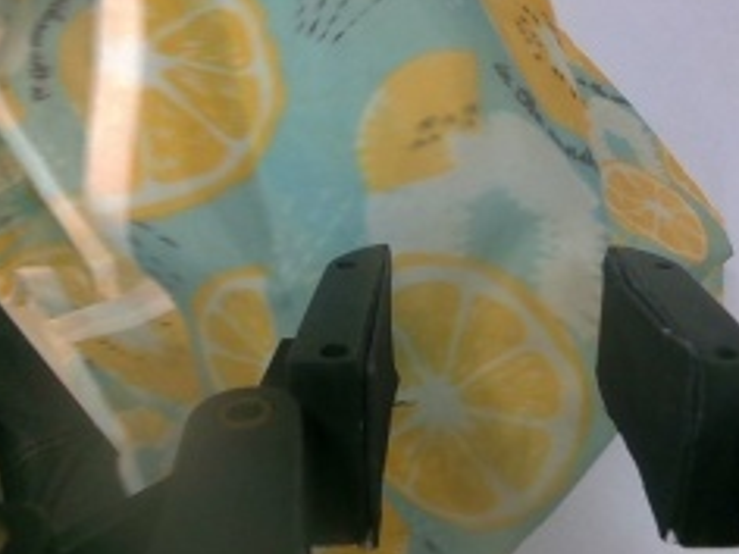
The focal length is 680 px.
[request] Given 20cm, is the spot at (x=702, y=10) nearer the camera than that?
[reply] no
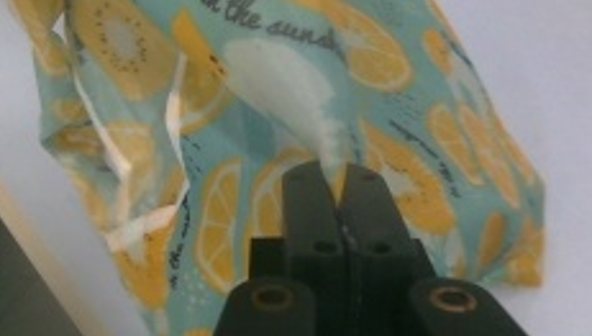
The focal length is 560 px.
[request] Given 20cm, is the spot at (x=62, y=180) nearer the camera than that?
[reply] no
